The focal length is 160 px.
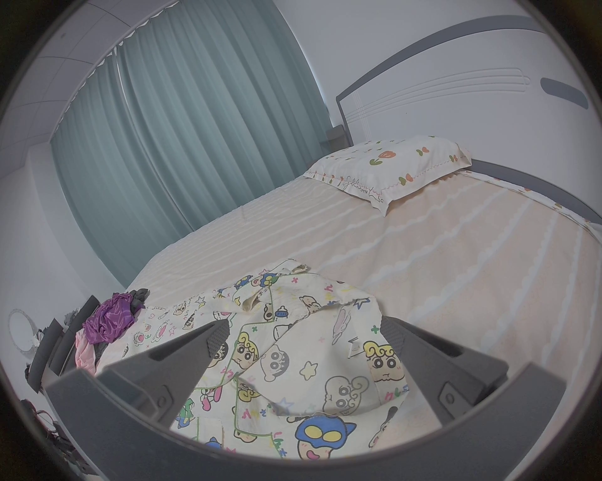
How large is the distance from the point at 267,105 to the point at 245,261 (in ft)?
4.560

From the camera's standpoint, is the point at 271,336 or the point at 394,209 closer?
the point at 271,336

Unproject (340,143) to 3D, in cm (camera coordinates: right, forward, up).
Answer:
(31.9, 116.5, 78.7)

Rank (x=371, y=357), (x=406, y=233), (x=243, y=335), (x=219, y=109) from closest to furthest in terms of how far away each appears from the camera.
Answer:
(x=371, y=357), (x=243, y=335), (x=406, y=233), (x=219, y=109)

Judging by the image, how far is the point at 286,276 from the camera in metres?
0.211

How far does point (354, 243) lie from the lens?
30.0 cm

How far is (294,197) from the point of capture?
2.355 ft

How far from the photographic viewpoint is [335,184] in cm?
59.7

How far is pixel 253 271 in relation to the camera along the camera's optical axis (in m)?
0.357

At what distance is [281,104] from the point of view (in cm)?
113.2

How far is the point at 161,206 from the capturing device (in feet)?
4.165

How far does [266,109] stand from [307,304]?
1537mm

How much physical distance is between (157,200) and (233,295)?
1.678 meters

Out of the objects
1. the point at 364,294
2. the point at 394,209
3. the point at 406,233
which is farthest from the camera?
the point at 394,209

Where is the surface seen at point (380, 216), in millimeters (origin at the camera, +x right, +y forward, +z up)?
(176, 336, 54)

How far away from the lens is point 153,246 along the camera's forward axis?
56.43 inches

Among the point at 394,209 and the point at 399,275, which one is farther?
the point at 394,209

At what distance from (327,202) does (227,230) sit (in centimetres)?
50.3

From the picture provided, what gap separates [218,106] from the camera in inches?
39.65

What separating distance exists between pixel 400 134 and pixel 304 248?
0.714 metres

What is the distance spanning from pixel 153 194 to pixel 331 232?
5.808ft

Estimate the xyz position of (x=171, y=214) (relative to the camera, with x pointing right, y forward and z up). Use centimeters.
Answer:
(-127.9, 132.7, 26.7)
